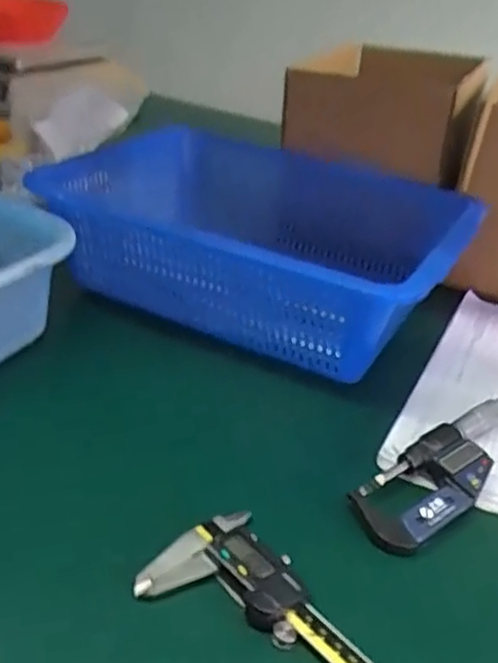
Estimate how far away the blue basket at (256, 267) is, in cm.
65.3
